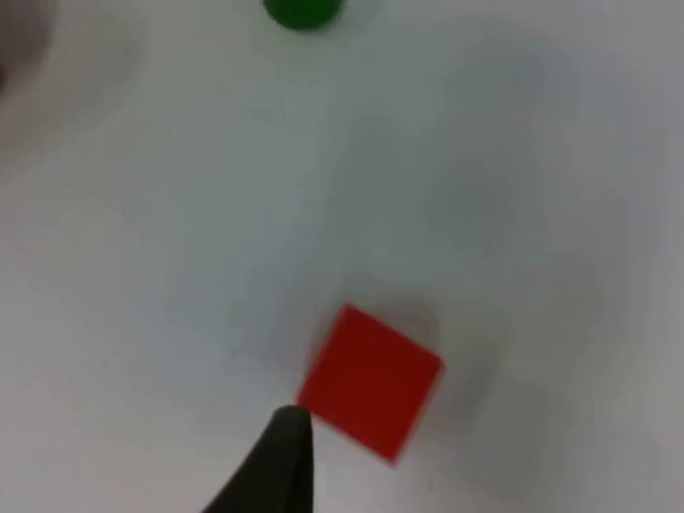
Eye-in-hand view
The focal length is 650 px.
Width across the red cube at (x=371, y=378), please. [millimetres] approx. 48 mm
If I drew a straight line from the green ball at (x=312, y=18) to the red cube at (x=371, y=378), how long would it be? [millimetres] approx. 193 mm
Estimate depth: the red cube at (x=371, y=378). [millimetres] approx. 276 mm
